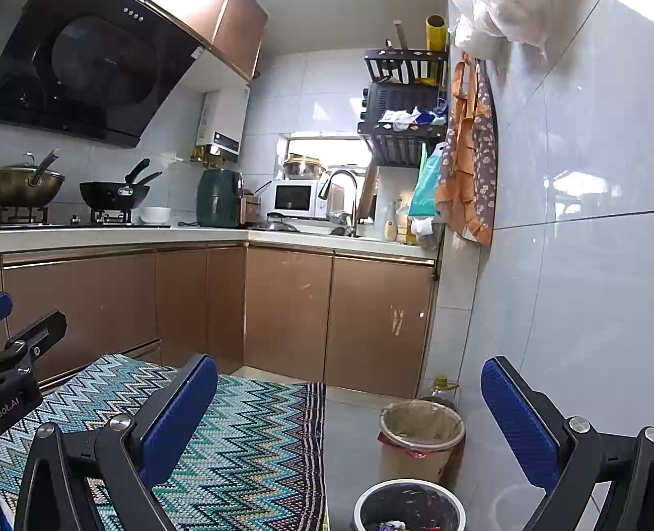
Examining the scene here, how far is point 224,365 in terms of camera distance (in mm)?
1409

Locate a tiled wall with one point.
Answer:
(620, 276)

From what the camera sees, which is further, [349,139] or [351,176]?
[349,139]

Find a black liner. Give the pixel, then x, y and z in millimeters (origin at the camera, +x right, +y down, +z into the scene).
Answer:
[409,523], at (196, 665, 572)

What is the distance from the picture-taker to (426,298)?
1.291 metres

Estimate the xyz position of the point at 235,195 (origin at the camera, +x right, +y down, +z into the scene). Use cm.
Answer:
(-49.1, -37.2, 158.9)

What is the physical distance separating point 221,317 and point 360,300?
0.643 meters

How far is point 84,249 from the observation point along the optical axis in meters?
0.655

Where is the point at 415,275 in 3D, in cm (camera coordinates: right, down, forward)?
(37.7, 4.3, 129.6)

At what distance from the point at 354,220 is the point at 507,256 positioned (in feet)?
3.746

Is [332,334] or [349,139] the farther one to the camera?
[349,139]

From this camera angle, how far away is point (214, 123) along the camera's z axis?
1698 millimetres

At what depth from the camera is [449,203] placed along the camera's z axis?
38.78 inches

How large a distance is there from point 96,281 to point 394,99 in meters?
1.443

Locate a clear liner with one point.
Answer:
(422, 437)

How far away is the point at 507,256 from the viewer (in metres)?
0.704

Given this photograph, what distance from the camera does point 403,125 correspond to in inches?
47.51

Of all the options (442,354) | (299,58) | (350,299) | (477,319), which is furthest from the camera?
(299,58)

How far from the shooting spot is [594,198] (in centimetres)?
29.4

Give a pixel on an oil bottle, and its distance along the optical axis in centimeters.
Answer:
[441,389], 100.9 centimeters

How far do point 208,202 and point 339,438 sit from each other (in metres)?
1.323
